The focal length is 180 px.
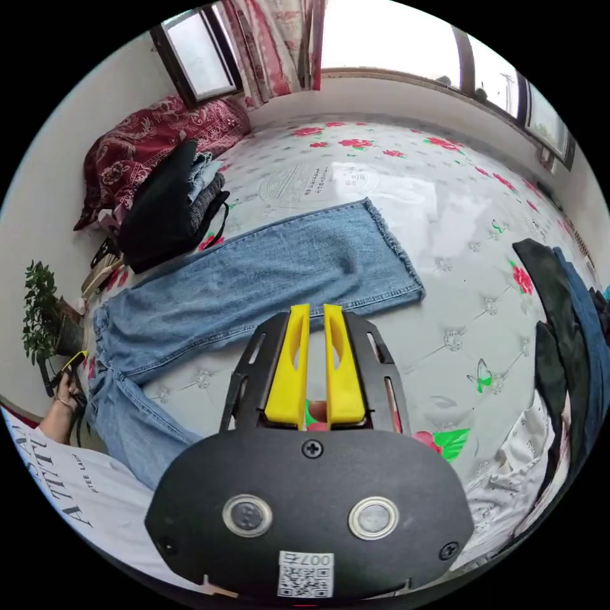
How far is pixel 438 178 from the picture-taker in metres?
0.386

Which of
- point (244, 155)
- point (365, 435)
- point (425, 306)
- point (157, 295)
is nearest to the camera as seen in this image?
point (365, 435)

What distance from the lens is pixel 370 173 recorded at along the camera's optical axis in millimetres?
430

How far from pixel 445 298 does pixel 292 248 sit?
0.294 meters

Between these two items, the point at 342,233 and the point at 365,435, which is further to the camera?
the point at 342,233

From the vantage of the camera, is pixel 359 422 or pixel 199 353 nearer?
pixel 359 422

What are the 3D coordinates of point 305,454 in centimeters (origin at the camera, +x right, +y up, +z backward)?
(0.0, -4.3, -4.4)

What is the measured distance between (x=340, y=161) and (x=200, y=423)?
0.828m

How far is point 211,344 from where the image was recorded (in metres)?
0.289

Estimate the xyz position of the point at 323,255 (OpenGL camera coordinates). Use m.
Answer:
(0.033, 0.103, -0.317)

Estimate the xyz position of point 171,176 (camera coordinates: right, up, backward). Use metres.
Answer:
(-0.349, 0.348, -0.302)

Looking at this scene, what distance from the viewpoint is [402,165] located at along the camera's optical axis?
1.428 feet

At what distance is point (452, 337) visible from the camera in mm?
224

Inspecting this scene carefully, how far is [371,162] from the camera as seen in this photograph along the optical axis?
46.0cm

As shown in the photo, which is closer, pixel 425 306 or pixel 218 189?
pixel 425 306

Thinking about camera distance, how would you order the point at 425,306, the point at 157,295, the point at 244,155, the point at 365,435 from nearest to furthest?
the point at 365,435
the point at 425,306
the point at 157,295
the point at 244,155

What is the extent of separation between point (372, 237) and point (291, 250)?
0.535ft

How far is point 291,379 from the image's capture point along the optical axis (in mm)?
72

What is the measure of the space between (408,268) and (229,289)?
33.0 cm

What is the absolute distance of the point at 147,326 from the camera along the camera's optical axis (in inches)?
12.66

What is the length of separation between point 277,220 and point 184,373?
39.7cm

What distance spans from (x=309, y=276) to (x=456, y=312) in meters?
0.265

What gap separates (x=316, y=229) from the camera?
1.120 feet
